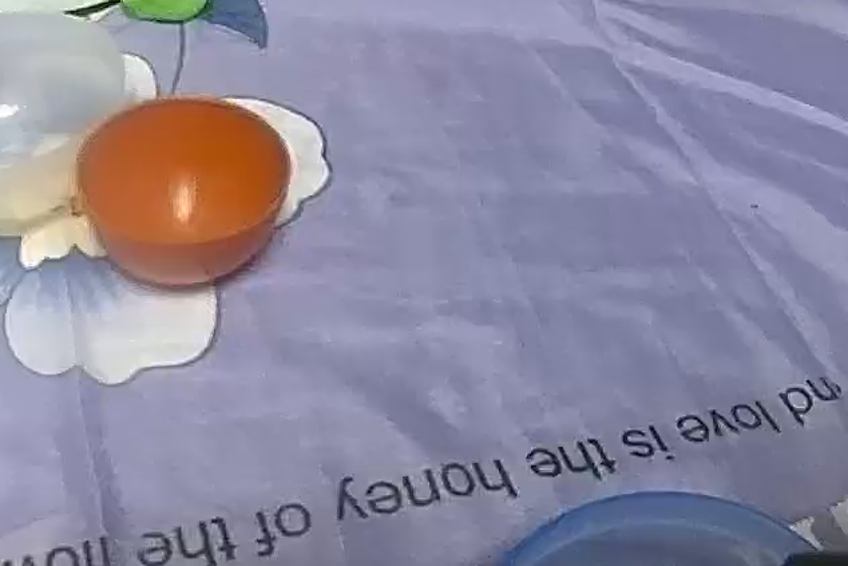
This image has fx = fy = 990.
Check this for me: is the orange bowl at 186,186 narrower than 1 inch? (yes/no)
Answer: no
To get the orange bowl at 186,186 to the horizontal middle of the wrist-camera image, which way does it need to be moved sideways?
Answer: right
